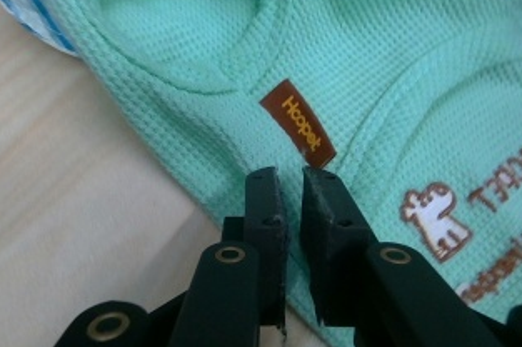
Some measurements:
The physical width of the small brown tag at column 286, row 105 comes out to 1 cm.
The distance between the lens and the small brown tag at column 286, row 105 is 11 cm.
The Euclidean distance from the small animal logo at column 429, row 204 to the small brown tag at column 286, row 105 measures 5 cm.
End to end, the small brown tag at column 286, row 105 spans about 3 cm.
